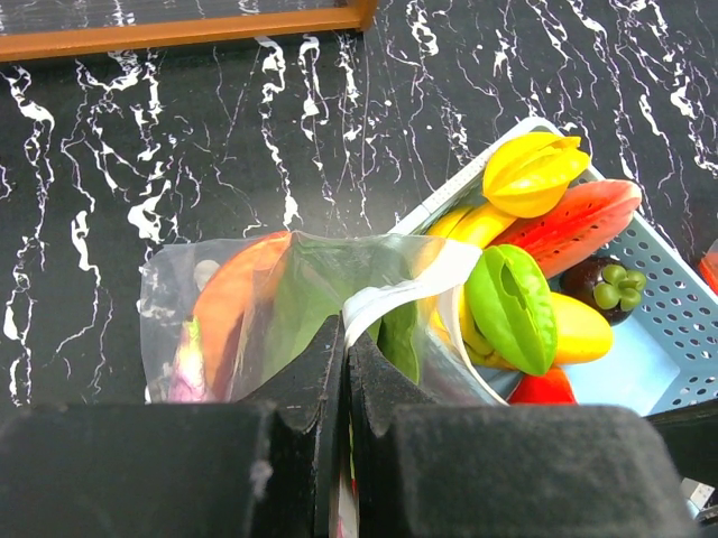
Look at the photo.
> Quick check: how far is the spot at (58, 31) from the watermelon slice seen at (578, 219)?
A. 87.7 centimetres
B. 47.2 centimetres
B
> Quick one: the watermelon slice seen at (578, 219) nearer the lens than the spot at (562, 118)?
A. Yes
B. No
A
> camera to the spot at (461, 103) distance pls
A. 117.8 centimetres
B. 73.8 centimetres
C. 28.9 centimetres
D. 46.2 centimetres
D
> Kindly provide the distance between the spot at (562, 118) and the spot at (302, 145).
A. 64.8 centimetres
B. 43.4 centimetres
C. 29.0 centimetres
C
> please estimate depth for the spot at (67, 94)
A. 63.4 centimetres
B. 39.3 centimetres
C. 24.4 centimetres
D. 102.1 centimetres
B
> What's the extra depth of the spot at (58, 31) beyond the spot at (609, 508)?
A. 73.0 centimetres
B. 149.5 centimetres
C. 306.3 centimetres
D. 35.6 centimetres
D
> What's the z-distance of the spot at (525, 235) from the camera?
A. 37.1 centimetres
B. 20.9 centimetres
A
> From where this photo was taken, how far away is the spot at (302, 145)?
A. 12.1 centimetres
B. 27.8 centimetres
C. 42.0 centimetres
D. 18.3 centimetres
C
